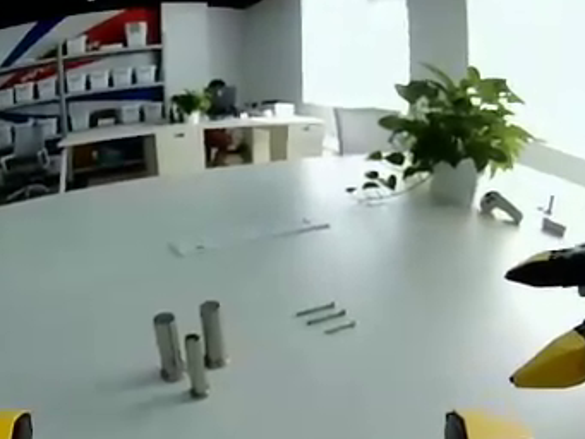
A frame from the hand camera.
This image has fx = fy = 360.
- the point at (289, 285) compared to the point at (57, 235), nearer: point at (289, 285)
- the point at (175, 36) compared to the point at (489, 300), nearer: point at (489, 300)
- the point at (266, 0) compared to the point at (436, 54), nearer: point at (436, 54)
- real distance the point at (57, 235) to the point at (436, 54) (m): 3.0
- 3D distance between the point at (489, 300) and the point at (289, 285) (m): 0.3
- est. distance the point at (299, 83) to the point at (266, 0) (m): 1.6
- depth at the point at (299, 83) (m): 4.6
